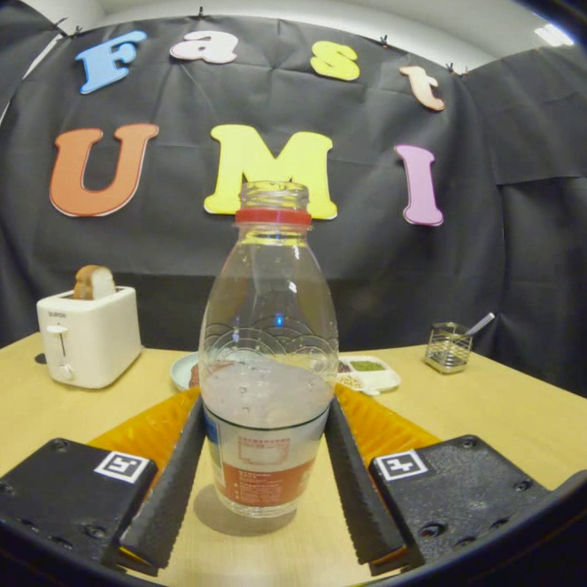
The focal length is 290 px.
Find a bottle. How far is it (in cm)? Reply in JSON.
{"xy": [268, 331], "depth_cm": 9.7}
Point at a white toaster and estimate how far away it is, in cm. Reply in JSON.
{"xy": [88, 327], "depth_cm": 37.6}
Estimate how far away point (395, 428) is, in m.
0.089
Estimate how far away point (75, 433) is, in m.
0.266
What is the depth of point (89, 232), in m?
0.632
